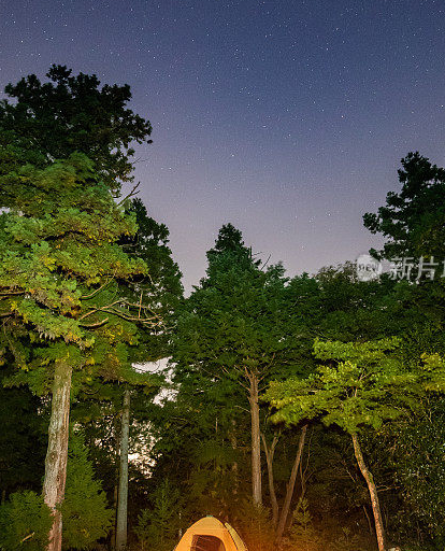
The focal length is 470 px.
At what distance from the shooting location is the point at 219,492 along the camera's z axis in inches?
884

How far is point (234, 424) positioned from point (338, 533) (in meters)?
7.65

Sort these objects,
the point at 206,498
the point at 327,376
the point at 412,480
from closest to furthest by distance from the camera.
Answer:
the point at 327,376
the point at 412,480
the point at 206,498

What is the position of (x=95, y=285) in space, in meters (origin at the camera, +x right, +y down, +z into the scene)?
(-5.09, 0.39, 18.51)

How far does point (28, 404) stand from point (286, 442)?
14.9 metres

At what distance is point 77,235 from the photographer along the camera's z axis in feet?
50.9

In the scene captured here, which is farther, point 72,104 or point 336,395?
point 72,104

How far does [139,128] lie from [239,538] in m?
15.0

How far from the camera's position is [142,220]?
2441 centimetres

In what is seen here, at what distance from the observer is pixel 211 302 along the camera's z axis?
76.7 ft

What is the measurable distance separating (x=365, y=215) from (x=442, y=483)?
13.4m

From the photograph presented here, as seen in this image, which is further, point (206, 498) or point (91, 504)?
point (206, 498)

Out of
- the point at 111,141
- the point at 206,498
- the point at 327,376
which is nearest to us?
the point at 327,376

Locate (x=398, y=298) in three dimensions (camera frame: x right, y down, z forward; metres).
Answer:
(7.11, 0.92, 19.29)

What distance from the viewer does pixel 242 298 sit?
2295cm

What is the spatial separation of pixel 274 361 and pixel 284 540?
7918mm

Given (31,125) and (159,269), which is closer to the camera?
(31,125)

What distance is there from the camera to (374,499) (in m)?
14.2

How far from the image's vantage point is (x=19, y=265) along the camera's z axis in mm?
13162

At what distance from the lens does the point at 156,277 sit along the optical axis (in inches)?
927

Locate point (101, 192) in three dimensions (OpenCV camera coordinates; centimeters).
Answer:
(-406, -280, 1552)

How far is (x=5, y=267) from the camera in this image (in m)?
13.2

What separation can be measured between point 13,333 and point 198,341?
8.63m
